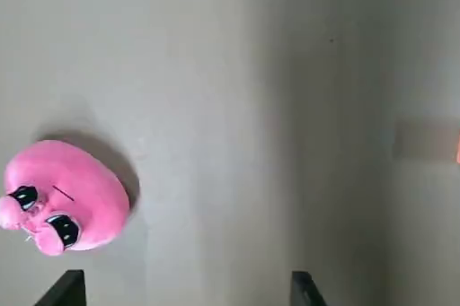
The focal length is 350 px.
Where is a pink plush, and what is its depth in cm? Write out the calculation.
Position in the image: (65, 198)
Opposite edges: (6, 166), (117, 234)
Span in pixels = √((117 - 6)² + (234 - 166)²) = 130 px
Real span ≈ 19.7 cm
Depth = focal length · real span / span in pixels = 350 · 19.7 / 130 = 53.0 cm
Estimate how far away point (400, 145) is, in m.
0.591
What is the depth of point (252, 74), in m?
0.567
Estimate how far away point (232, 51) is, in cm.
55.8
